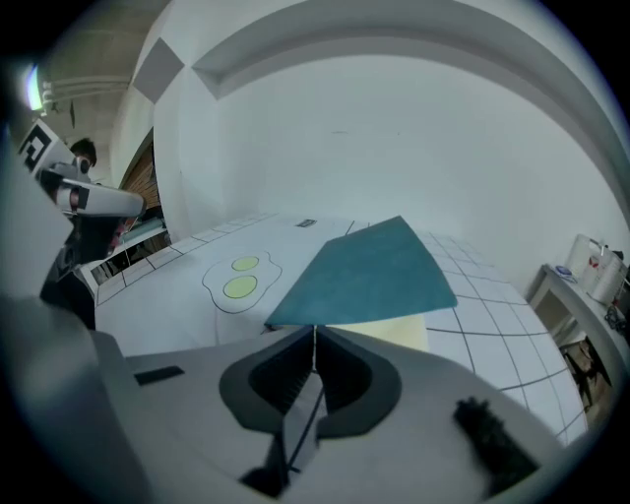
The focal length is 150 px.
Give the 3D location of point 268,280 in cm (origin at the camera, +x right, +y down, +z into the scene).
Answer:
(-6.9, 4.1, 20.8)

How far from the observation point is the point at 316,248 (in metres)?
0.299

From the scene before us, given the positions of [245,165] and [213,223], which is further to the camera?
[213,223]

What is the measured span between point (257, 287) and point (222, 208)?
0.652m

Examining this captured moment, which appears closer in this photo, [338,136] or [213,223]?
[338,136]

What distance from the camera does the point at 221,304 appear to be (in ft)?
0.529

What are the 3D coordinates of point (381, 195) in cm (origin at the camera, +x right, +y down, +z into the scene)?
(20.4, -17.7, 42.7)

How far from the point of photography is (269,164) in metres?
0.507

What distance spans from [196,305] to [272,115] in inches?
24.38

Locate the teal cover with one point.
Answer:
(370, 270)

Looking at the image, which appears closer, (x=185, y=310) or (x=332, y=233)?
(x=185, y=310)

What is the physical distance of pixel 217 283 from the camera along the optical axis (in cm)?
19.6

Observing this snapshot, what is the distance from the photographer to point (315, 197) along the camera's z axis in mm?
507

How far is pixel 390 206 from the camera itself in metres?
0.431

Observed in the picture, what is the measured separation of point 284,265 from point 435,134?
0.530 metres

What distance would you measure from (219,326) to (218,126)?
823 mm

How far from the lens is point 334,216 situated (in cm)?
51.3

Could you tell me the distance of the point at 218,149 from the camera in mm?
534
